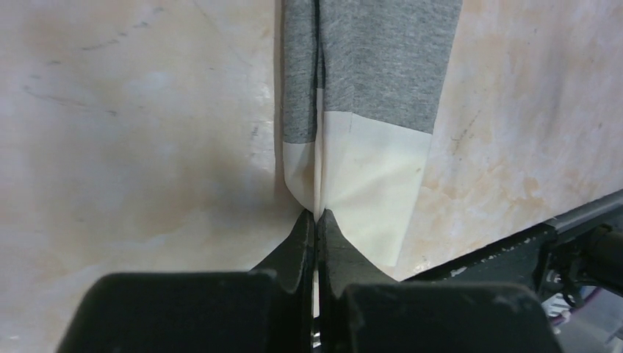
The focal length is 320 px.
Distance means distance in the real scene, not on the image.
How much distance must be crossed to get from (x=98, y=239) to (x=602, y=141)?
410 mm

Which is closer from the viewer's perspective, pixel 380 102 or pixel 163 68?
pixel 163 68

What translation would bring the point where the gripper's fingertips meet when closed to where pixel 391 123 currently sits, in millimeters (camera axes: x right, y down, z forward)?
(37, -46, 7)

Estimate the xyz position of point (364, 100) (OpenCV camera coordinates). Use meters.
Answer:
(0.022, -0.035, 0.148)

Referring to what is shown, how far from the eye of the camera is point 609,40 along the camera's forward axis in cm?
25.0

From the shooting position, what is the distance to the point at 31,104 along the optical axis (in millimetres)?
91

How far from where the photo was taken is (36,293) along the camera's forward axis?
10.6 cm

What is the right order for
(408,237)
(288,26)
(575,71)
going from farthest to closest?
(575,71) → (408,237) → (288,26)

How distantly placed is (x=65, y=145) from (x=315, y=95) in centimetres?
8.9

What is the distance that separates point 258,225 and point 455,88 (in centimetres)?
13.2

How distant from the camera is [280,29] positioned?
0.394ft

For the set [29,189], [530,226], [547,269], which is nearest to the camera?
[29,189]

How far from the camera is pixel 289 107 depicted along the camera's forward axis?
129 mm

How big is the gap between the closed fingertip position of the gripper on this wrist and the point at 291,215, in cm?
1.2

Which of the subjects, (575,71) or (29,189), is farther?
(575,71)

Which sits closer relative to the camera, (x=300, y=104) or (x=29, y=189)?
(x=29, y=189)

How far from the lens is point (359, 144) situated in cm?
15.2

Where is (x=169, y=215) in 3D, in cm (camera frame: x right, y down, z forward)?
(-5.6, 1.5, 12.1)

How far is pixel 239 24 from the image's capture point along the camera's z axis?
0.11m

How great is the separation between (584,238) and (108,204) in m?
0.42

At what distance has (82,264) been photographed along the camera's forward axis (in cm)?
11.1

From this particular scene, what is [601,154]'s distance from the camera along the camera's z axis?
0.31m

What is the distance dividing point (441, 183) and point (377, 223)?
0.06m

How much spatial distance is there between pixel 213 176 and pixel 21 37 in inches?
2.65

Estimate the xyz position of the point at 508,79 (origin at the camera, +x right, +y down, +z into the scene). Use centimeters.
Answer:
(12.2, -6.2, 20.1)

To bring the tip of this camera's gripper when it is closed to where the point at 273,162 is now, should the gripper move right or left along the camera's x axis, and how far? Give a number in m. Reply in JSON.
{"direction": "left", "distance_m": 0.018}

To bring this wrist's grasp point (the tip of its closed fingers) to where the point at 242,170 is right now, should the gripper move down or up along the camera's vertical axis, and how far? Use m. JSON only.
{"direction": "up", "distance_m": 0.022}
